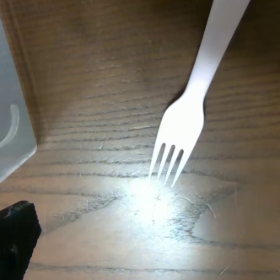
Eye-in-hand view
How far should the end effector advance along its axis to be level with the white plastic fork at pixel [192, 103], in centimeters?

8.5

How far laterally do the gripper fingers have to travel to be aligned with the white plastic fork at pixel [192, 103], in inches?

right 0.7

